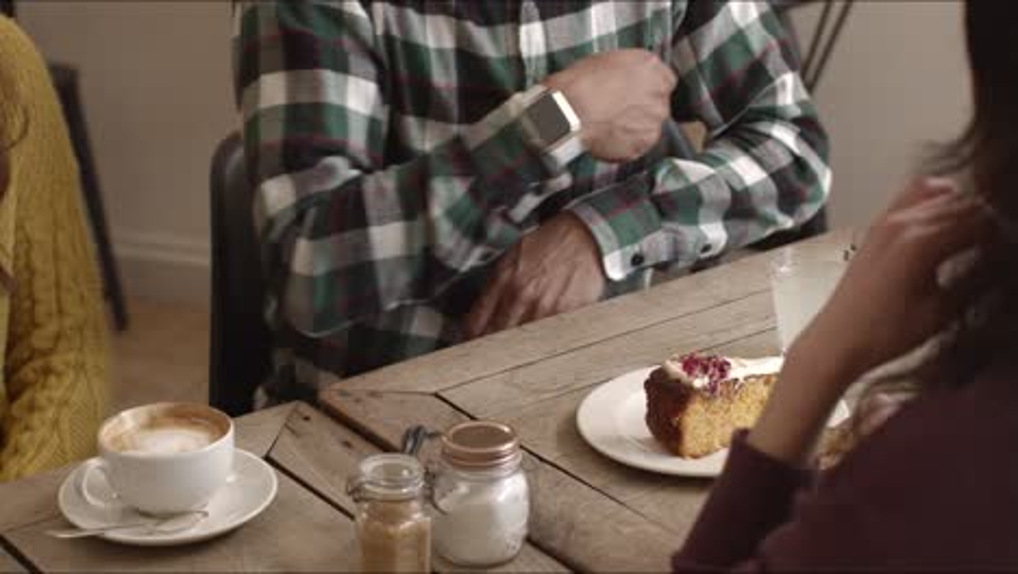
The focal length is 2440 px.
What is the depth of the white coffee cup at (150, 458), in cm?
167.6
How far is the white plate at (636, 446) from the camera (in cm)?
182.1
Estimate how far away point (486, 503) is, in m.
1.636
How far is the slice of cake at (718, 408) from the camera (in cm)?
181.4
